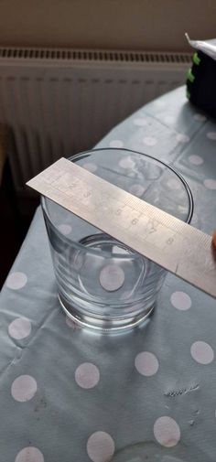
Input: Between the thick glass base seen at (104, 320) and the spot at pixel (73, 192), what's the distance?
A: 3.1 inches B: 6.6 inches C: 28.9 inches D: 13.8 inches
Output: A
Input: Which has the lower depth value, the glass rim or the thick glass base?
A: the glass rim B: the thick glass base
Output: A
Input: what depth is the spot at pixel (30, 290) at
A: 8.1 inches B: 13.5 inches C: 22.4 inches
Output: B
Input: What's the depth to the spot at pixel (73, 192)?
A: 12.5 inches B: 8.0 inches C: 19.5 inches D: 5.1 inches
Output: A
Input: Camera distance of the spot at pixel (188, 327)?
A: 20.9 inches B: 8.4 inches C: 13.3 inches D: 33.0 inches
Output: C
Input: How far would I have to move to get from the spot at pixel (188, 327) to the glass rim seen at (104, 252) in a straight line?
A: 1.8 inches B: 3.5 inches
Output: B
